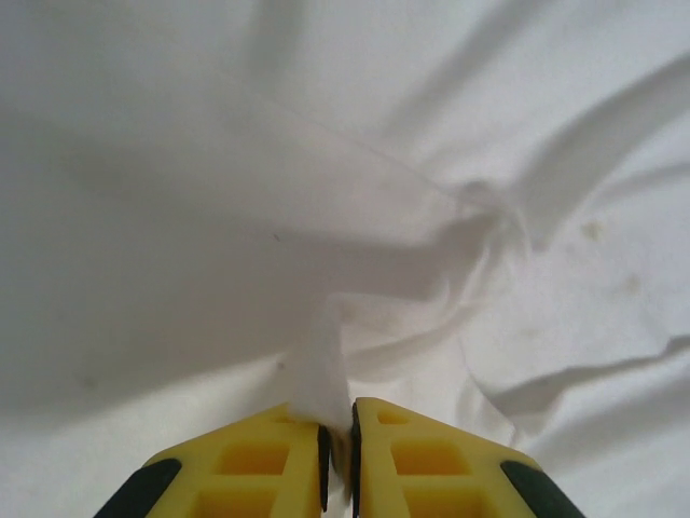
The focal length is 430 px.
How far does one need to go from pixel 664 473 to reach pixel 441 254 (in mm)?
139

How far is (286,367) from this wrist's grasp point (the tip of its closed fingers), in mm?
33

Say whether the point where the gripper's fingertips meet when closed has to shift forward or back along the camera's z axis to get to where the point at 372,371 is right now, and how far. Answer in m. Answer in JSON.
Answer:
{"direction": "forward", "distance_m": 0.035}

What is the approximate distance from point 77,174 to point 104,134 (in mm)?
11

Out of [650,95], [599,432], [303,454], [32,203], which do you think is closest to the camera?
[303,454]

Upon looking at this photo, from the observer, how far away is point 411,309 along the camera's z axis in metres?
0.126

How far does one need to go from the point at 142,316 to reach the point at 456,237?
8.9cm

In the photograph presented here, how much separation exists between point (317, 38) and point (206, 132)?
3.6cm

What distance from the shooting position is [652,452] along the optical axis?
6.42 inches

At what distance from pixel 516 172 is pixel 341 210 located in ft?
0.175

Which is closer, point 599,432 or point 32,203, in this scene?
point 32,203

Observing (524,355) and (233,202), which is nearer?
(233,202)

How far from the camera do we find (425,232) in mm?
122

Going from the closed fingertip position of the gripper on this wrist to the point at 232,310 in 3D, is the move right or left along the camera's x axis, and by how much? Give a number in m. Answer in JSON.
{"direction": "left", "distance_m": 0.029}

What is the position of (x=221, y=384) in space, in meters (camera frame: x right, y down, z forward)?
(-0.033, 0.034, 0.120)

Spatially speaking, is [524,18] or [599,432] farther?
[599,432]

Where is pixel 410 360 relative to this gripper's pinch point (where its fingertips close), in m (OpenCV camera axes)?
(0.021, -0.004, 0.037)

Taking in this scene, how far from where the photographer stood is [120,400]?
115 millimetres

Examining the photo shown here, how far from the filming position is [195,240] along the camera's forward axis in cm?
10.9

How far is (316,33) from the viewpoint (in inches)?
4.07

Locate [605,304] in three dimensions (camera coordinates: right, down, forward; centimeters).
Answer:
(9.0, 1.4, 14.1)

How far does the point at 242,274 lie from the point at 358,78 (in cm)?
5.9

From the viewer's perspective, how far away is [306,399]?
0.279 feet

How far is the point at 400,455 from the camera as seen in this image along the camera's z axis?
0.231 feet

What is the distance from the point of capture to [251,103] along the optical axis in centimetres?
10.4

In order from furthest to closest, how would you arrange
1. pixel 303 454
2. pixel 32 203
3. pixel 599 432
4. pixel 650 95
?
pixel 599 432
pixel 650 95
pixel 32 203
pixel 303 454

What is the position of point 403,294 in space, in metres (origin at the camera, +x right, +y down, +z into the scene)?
(0.019, 0.009, 0.125)
